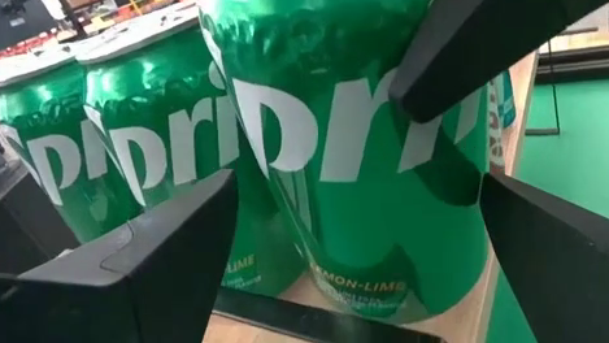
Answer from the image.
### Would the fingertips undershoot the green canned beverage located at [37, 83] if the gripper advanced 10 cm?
nope

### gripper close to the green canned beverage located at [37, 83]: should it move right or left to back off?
right

